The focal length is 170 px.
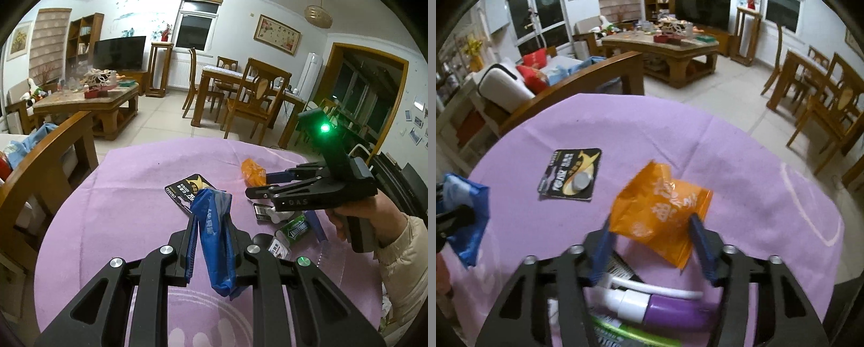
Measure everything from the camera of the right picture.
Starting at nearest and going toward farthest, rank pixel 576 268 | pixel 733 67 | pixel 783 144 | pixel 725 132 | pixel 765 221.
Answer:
pixel 576 268 < pixel 765 221 < pixel 725 132 < pixel 783 144 < pixel 733 67

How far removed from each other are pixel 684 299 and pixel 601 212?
0.356ft

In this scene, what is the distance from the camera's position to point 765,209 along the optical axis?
0.145m

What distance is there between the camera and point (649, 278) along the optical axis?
11.9 centimetres

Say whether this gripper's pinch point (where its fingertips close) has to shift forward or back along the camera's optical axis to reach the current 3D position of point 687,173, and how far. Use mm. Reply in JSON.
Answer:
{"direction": "forward", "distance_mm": 41}

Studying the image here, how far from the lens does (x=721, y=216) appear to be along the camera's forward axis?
0.147m

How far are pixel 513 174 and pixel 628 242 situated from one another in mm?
198

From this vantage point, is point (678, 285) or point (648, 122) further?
point (648, 122)

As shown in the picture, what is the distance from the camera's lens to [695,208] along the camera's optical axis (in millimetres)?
132

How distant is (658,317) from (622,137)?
0.622 ft

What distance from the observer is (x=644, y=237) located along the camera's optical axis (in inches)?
4.22

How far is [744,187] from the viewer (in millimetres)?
158

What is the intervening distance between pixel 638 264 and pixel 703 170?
0.114 metres

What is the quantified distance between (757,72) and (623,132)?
2954 mm

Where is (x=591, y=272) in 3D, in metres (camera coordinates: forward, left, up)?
(0.066, 0.029, -0.045)

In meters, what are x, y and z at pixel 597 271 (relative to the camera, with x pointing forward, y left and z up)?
(0.071, 0.027, -0.047)

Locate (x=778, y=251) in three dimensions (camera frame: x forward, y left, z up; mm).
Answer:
(122, -132, -76)

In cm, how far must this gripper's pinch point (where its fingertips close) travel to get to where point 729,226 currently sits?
7.5

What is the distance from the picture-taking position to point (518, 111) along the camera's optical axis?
51.9 cm

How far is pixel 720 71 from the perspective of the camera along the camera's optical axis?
69.97 inches

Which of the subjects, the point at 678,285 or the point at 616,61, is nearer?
the point at 678,285

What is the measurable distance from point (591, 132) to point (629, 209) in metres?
0.141

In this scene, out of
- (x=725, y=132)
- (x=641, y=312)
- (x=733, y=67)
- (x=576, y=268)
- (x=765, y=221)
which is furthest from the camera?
(x=733, y=67)

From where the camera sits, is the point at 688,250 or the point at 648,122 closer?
the point at 688,250

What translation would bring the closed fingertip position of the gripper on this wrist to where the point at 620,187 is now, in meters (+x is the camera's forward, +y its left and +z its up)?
(0.038, 0.033, 0.027)

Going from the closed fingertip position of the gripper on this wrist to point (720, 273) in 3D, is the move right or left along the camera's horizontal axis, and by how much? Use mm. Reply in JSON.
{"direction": "right", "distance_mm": 33}

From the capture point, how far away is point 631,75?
78.3 centimetres
